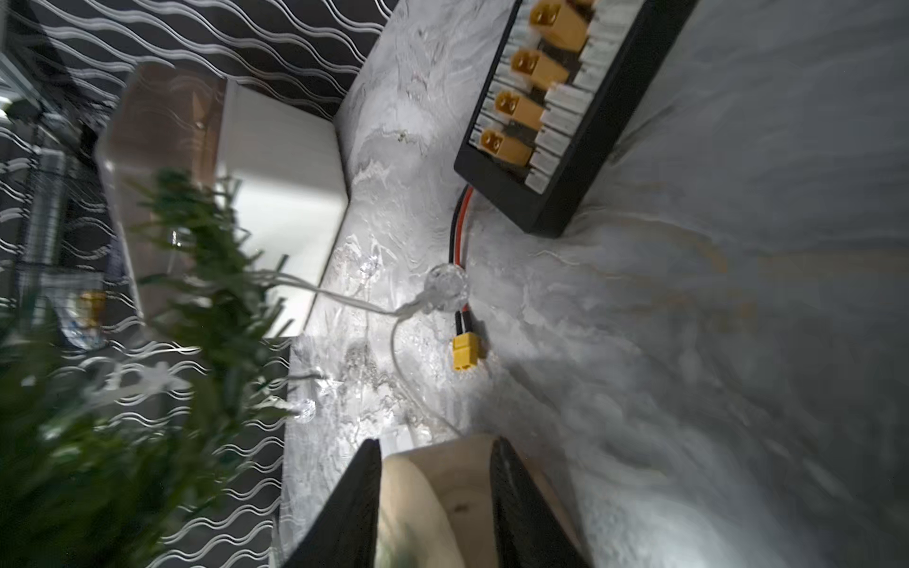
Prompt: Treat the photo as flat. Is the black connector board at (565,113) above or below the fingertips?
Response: above

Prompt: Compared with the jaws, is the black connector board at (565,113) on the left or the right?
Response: right

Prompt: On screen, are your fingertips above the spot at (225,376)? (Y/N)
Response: N

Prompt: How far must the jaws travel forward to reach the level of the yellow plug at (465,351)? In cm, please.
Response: 7.0 centimetres

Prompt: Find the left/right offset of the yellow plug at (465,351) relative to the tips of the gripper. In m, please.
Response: 0.011 metres to the right

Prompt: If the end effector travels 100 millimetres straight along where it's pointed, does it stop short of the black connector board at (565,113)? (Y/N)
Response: N

